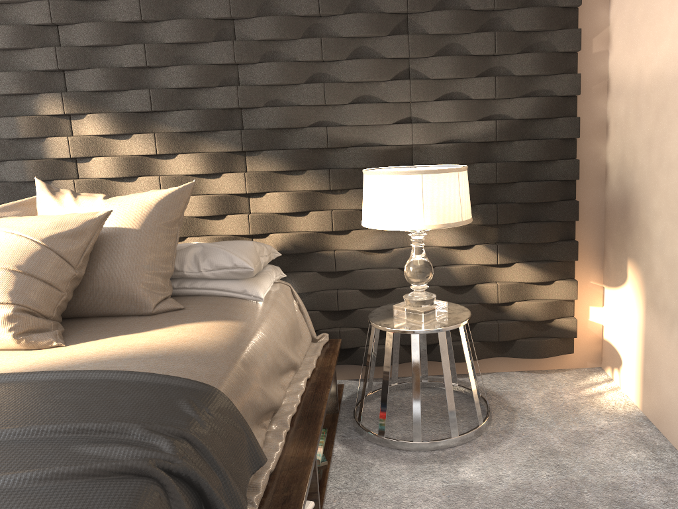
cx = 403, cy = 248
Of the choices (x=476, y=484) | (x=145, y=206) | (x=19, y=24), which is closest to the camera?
(x=476, y=484)

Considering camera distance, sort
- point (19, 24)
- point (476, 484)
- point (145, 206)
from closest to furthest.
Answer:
point (476, 484), point (145, 206), point (19, 24)

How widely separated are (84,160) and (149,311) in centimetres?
109

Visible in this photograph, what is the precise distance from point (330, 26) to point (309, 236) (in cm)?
99

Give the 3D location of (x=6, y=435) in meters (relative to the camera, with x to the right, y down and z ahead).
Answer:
(-0.84, 0.39, 1.23)

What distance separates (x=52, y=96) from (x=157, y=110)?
478 mm

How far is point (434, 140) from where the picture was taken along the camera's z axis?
2.78 metres

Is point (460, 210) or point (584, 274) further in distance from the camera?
point (584, 274)

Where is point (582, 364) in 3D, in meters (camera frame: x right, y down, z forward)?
(0.95, 0.61, 3.08)

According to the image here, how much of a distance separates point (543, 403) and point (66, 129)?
2565mm

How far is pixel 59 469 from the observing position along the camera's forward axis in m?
1.11

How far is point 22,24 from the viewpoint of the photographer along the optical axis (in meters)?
2.64

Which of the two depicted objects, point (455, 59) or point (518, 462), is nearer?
point (518, 462)

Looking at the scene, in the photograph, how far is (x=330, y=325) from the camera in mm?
2940

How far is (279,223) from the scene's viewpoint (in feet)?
9.29

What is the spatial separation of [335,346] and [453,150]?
1092 millimetres

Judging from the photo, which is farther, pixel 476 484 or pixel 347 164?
pixel 347 164

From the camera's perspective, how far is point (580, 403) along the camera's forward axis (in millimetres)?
2669

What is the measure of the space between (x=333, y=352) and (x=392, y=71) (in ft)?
4.38

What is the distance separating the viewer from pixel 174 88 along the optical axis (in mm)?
2704

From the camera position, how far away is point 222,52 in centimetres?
266

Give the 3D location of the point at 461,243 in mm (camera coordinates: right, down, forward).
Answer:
(284, -25, 2845)

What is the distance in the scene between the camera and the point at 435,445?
91.2 inches
